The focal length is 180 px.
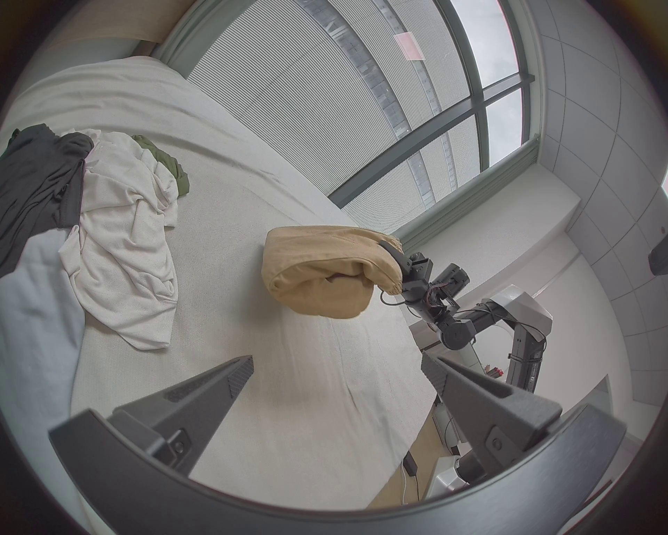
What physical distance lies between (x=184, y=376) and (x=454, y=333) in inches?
16.77

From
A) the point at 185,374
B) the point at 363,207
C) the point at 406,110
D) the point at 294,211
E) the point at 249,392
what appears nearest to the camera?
the point at 185,374

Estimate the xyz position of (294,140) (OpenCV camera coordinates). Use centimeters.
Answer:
(-25.5, -83.4, 101.9)

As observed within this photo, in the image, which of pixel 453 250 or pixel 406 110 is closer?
pixel 406 110

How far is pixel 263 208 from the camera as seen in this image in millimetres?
463

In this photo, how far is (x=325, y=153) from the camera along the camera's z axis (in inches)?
45.79

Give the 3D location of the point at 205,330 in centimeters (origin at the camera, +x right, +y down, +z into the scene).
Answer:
(-16.7, 8.2, 19.7)

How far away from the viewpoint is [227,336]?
0.22m

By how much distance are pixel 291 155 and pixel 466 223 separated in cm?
194.9

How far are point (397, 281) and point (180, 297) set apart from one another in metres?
0.30

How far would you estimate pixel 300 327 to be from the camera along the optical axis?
346 mm

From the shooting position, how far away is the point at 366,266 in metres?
0.22

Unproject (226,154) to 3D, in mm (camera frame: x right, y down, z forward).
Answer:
(-321, -339, 438)

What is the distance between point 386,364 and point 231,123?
3.781ft

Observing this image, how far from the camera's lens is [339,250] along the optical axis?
22.0 cm

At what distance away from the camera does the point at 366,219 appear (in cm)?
165.9

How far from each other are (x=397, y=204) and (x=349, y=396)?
1.65m

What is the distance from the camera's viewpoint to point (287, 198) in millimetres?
637

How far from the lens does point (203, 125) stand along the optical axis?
1.325ft

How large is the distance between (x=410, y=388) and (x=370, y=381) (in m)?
0.31

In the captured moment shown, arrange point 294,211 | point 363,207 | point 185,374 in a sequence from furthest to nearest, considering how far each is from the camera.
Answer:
point 363,207 → point 294,211 → point 185,374

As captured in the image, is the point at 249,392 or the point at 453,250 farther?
the point at 453,250

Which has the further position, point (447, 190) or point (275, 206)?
point (447, 190)
